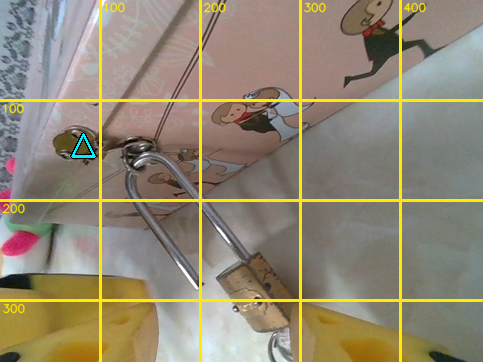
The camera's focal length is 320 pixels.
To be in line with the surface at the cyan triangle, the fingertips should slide five centimetres to the left.
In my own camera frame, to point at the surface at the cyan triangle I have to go up.
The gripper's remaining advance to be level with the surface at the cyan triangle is four centimetres.
